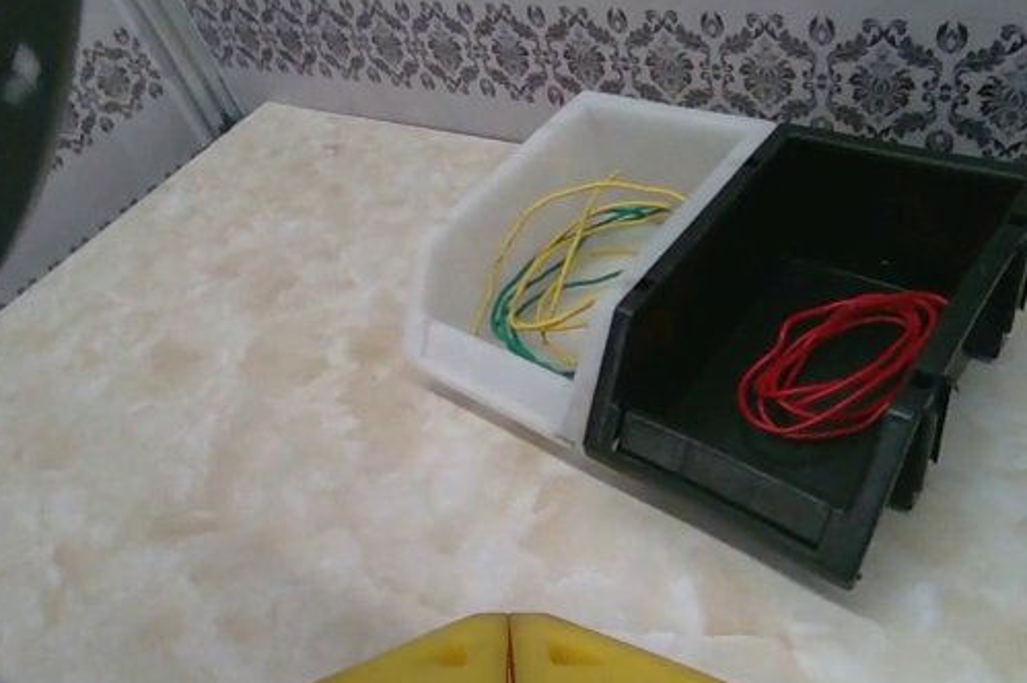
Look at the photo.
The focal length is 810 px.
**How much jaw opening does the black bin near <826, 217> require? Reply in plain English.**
The true width of the black bin near <826, 217> is 12 centimetres.

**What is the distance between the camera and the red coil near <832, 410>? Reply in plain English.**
From the lens, the red coil near <832, 410> is about 34 centimetres away.

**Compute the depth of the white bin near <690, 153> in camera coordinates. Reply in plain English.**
The depth of the white bin near <690, 153> is 42 centimetres.

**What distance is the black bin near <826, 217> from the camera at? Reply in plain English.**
From the viewpoint of this photo, the black bin near <826, 217> is 40 centimetres away.

